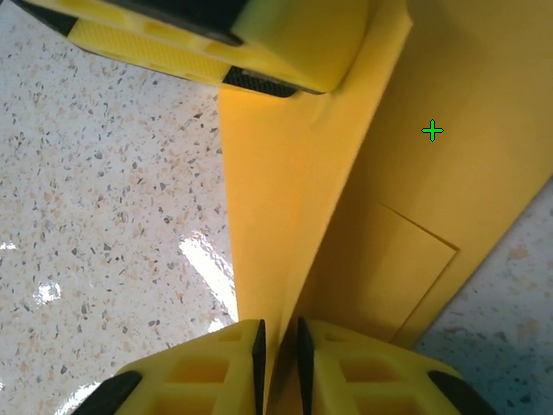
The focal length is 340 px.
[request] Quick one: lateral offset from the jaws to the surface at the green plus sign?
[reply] To be in line with the surface at the green plus sign, the fingertips should slide 3.9 centimetres right.
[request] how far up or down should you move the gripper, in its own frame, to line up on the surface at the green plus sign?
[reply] The gripper's vertical error to the surface at the green plus sign, expressed in its own frame, is 5.2 centimetres up.
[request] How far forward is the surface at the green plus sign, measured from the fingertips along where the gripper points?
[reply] To be level with the surface at the green plus sign, the gripper must still advance 2.0 centimetres.
